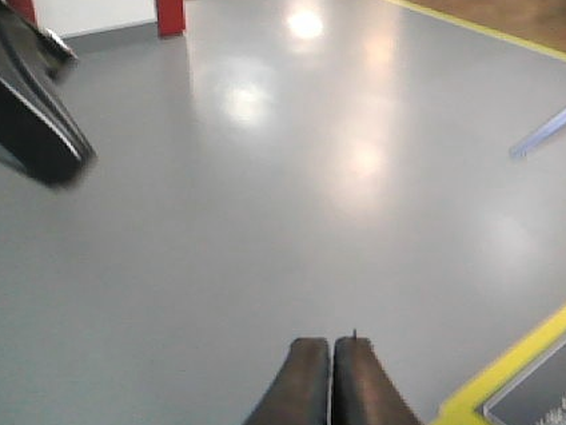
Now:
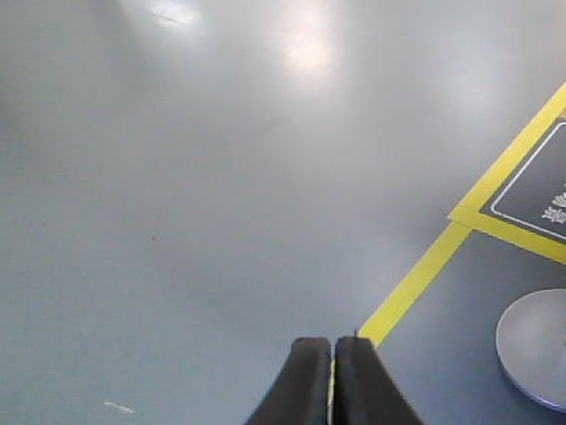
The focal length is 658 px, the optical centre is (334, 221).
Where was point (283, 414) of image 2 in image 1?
on the gripper
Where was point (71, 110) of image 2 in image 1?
[118, 207]
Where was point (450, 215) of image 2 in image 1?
[442, 407]
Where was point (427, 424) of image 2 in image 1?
out of view
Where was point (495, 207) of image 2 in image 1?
[490, 409]
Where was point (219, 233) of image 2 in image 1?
[217, 369]
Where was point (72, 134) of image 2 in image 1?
[112, 232]
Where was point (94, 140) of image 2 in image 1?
[129, 243]
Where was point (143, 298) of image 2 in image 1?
[127, 422]
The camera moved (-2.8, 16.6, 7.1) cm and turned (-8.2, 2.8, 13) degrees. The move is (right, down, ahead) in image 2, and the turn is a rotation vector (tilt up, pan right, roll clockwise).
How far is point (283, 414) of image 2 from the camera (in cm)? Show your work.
Same point in image 1: it moves with the camera, so can't triangulate
Depth ~ 9.2 cm
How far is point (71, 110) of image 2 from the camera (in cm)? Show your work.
Same point in image 1: (118, 207)
Lens distortion: small
Corrected for the turn = (118, 207) rotated by (8.2, -2.8, -13) degrees = (72, 166)
Shift in y = 166 - 110 = 56 px
Pixels from centre = 166 - 221 = -55 px
Depth = (focal length * move down - pixels from centre * move ahead) / shift = (658 * 16.6 - (-55) * 7.1) / 56 = (10922.8 - (-390.5)) / 56 = 11313.3 / 56 = 202.0 cm
